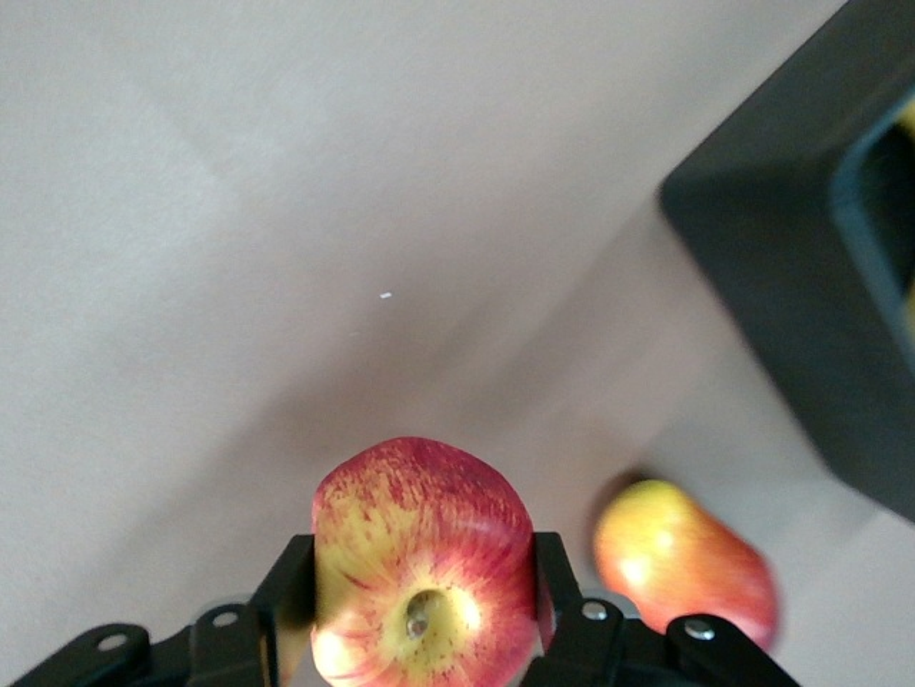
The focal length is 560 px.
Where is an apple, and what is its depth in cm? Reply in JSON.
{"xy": [665, 551], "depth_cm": 24.2}
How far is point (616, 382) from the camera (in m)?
0.267
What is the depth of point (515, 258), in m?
0.239
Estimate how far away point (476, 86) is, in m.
0.219
